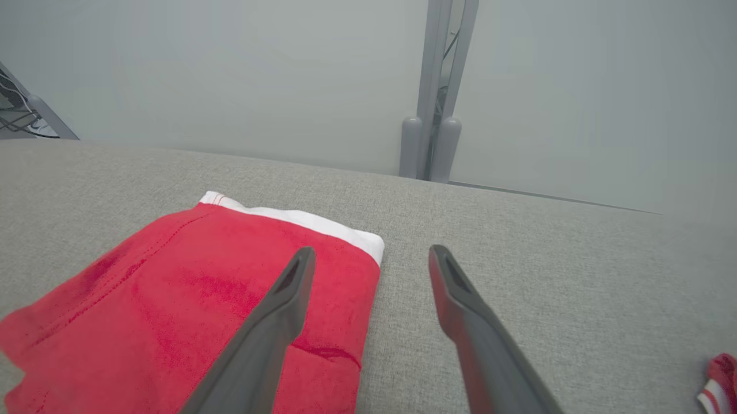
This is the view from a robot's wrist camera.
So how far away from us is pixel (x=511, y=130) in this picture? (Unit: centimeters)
53.9 cm
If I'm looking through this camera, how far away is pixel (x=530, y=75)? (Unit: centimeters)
45.6 cm
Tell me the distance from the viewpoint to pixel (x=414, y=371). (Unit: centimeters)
15.7 cm
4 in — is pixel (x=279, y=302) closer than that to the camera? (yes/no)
yes
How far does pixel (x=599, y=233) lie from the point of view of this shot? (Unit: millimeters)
213 mm
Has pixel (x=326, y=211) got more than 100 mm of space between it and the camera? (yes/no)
yes
